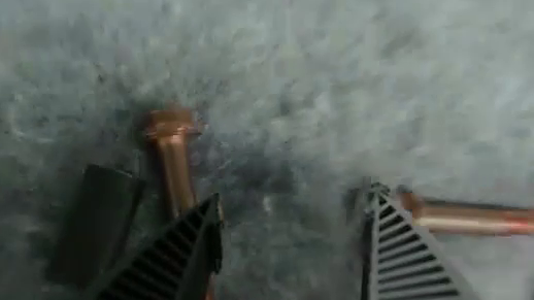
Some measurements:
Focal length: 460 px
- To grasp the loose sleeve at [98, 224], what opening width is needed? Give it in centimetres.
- ~1.8 cm
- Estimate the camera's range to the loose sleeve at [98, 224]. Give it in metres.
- ~0.128 m
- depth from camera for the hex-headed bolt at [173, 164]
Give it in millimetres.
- ~139 mm
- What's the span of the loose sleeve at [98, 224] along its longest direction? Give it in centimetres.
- ~3.3 cm
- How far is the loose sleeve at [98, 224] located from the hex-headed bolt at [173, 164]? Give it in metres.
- ~0.027 m
